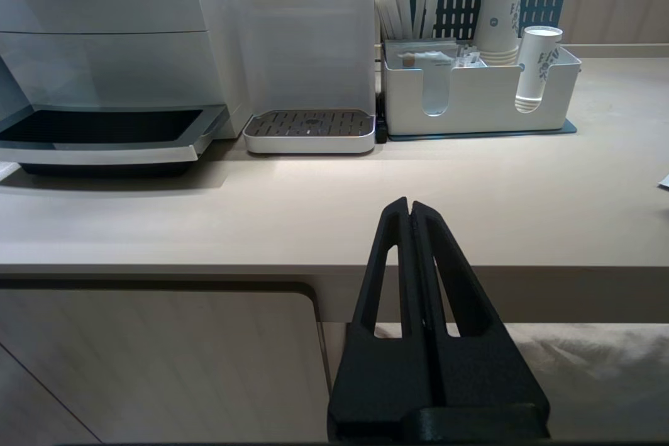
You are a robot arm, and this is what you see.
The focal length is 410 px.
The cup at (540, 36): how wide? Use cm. 4.7 cm.
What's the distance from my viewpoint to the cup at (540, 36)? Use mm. 560 mm.
